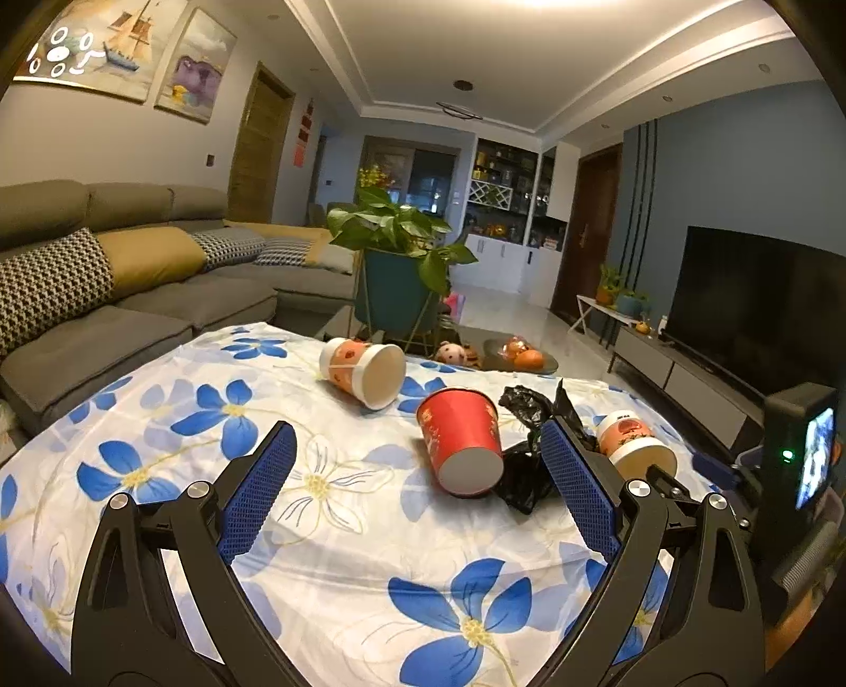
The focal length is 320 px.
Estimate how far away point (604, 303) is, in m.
2.479
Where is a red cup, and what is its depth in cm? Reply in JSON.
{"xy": [456, 418], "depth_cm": 24.7}
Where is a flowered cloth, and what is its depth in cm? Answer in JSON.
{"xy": [377, 578], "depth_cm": 15.3}
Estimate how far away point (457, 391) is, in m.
0.281
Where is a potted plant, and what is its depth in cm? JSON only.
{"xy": [403, 272], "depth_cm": 55.4}
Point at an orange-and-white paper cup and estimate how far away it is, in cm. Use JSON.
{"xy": [368, 370], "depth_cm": 30.6}
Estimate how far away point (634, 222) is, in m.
2.456
